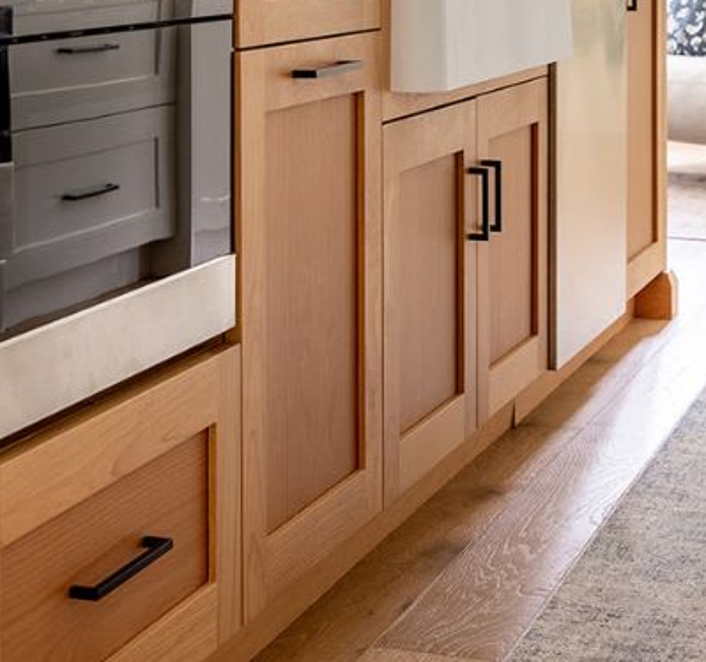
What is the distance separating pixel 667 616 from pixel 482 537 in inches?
15.4

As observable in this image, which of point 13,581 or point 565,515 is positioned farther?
point 565,515

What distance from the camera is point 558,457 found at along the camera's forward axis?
3011 millimetres

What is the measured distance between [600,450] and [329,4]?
1.15 meters

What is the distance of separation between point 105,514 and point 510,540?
1.02m

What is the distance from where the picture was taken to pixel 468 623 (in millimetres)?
2272

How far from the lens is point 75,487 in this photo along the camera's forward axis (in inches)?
63.0

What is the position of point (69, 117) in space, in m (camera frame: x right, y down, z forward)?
(-0.24, -0.18, 1.57)

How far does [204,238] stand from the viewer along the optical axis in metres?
1.85

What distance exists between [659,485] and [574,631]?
25.1 inches

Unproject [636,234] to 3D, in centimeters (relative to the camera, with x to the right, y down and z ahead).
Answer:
(58, -20, 389)

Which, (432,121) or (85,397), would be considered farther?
(432,121)

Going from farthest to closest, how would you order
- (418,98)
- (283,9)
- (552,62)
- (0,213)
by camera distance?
(552,62), (418,98), (283,9), (0,213)

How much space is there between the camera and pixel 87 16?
1.57 meters

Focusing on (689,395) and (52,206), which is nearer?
(52,206)

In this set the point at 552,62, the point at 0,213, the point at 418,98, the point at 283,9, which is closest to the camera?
the point at 0,213

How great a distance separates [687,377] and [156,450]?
1974 millimetres

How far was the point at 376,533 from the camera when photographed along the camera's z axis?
2.50m

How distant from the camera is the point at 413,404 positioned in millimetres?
2552

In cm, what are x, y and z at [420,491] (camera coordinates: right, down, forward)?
(9, 23, 267)

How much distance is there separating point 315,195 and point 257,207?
19 cm

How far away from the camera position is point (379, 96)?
2.32 meters

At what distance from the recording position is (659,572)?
7.98ft
